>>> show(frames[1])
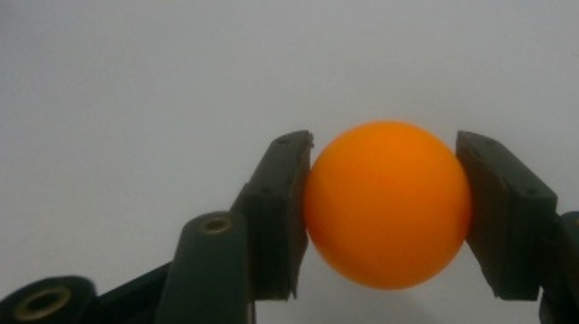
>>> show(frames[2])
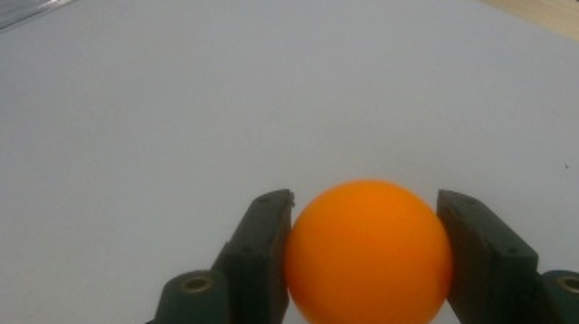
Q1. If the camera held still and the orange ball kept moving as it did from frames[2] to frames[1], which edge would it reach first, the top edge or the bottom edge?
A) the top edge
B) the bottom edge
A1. A) the top edge

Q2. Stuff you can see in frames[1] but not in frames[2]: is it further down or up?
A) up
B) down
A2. B) down

